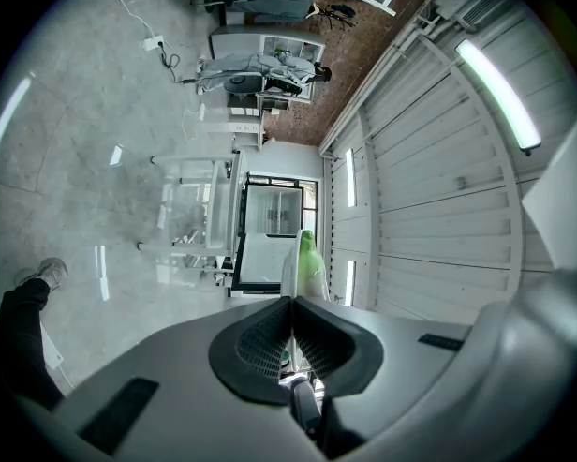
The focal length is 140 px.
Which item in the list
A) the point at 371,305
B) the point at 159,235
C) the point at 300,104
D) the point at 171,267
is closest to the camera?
the point at 159,235

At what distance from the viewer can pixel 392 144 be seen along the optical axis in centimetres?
183.8

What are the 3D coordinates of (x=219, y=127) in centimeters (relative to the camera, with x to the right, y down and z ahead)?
(-130.3, -194.1, 215.3)

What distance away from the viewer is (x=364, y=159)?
7.686ft

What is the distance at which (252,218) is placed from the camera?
49.53 inches

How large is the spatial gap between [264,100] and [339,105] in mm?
1707

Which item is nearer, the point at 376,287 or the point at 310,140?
the point at 376,287

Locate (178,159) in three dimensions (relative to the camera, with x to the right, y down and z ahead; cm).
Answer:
(-86.9, -55.7, 87.7)

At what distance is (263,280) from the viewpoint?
0.748 m

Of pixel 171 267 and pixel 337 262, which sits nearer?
pixel 171 267

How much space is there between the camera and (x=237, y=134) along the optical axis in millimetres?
3204

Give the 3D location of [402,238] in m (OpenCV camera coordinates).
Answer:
(1.699, 0.121, 1.782)

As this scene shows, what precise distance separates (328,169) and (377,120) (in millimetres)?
2175

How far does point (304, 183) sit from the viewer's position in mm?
4383

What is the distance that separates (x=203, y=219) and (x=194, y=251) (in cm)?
134.4

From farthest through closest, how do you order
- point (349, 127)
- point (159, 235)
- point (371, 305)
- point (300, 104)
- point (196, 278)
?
point (349, 127)
point (300, 104)
point (371, 305)
point (196, 278)
point (159, 235)

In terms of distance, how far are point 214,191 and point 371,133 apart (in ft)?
9.051

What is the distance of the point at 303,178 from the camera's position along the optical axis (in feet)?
13.723

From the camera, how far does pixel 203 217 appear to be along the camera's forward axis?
1.987 m

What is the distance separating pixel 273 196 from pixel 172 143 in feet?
3.884

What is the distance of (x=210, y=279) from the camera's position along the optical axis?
2.316 metres

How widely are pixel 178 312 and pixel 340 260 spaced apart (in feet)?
11.433
